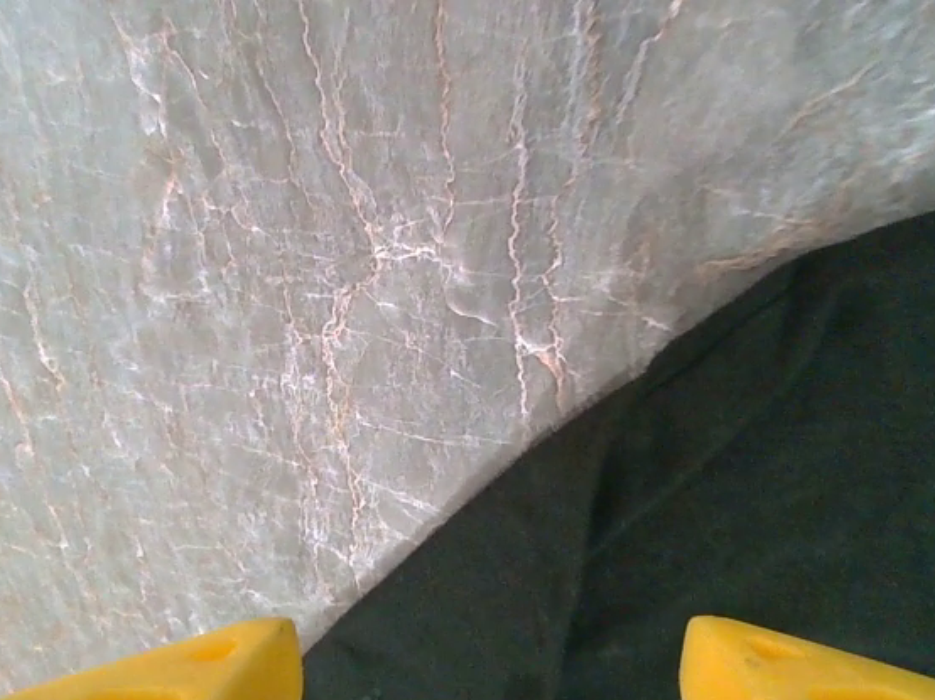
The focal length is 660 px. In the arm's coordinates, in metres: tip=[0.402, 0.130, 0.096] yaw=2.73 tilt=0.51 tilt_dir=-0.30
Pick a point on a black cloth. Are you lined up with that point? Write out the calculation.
Black cloth: at (805, 473)
Going straight down, the gripper lands at: (651, 409)
Offset right in the image ≈ 0.035 m
Offset up in the image ≈ -0.008 m
Image right, in the arm's axes = (cos(yaw), sin(yaw)) = (cos(2.73), sin(2.73)) = (-0.916, 0.400)
Image up, in the arm's axes = (-sin(yaw), cos(yaw)) = (-0.400, -0.916)
Move = offset right · image right + offset up · image up = 0.035 · (-0.916, 0.400) + (-0.008) · (-0.400, -0.916) = (-0.029, 0.021) m
New position = tip + move = (0.402, 0.130) + (-0.029, 0.021) = (0.373, 0.151) m
Length of the move = √((-0.029)² + 0.021²) = 0.036 m
Lined up (within 0.02 m)? 0.036 ≥ 0.02, so no
